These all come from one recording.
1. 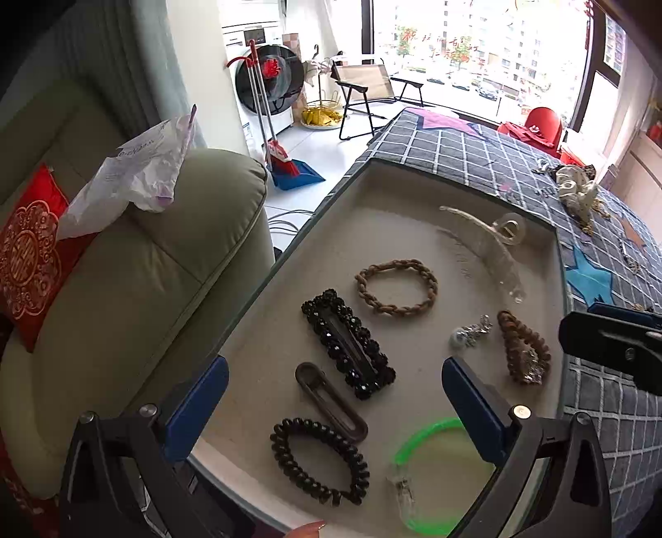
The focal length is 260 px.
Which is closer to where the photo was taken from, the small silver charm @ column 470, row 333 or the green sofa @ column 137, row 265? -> small silver charm
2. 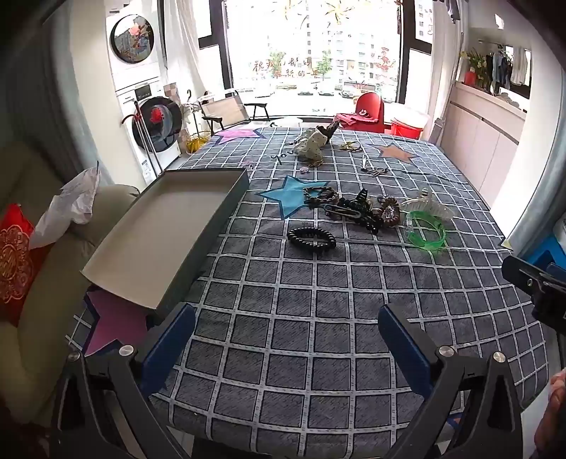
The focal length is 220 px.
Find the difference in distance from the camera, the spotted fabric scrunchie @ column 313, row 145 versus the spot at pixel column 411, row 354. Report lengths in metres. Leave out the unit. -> 0.382
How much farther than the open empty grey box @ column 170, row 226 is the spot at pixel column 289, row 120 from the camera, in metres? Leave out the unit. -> 1.498
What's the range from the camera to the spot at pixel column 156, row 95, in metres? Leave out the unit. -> 1.330
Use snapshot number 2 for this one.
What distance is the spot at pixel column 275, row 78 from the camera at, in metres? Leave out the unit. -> 1.739
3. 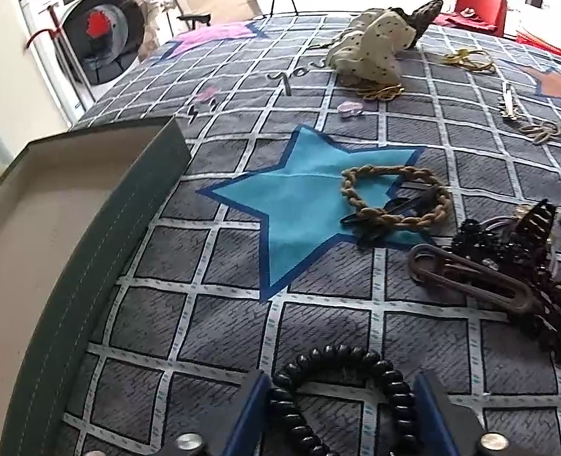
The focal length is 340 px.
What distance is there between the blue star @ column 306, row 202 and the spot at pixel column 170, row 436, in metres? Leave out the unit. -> 0.133
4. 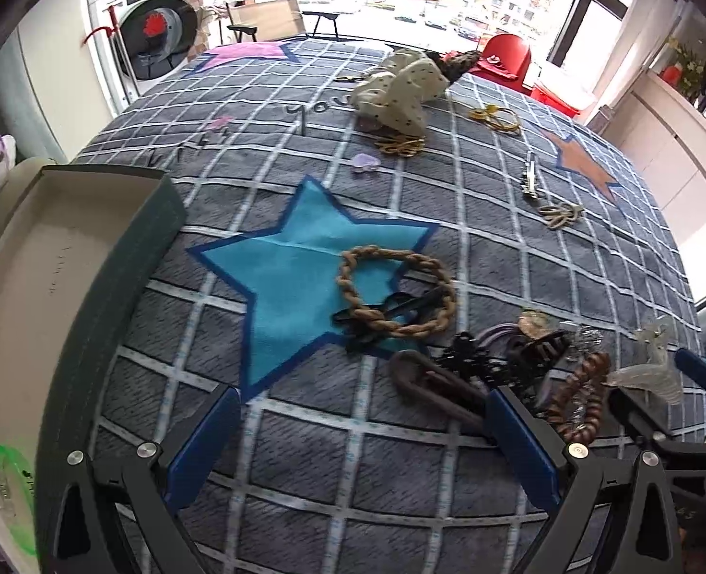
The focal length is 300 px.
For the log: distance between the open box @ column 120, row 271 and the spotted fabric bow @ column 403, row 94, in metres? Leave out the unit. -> 0.215
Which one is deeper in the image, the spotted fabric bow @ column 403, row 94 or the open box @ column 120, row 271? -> spotted fabric bow
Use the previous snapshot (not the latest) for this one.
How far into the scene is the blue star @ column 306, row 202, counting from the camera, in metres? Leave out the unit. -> 0.182
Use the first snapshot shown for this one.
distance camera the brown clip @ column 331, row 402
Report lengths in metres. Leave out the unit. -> 0.142
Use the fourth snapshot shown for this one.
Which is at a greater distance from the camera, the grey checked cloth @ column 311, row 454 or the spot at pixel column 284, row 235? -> spot at pixel column 284, row 235
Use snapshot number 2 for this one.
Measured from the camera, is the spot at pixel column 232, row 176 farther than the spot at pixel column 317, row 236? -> Yep
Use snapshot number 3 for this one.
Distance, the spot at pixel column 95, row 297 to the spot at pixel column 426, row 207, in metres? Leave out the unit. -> 0.176
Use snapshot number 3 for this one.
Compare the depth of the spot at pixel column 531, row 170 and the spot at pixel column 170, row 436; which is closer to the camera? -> spot at pixel column 170, row 436
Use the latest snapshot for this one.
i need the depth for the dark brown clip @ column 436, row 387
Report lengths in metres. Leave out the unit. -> 0.121
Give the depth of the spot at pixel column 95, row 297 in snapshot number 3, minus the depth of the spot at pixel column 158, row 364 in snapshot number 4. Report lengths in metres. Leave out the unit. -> 0.033
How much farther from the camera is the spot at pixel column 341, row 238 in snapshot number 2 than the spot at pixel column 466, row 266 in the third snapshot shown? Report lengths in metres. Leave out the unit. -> 0.168
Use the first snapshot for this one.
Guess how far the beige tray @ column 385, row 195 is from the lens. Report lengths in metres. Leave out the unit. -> 0.243
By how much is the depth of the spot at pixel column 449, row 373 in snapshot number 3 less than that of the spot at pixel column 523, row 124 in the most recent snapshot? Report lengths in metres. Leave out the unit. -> 0.158
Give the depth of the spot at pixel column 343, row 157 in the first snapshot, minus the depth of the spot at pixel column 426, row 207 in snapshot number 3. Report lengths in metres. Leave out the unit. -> 1.211
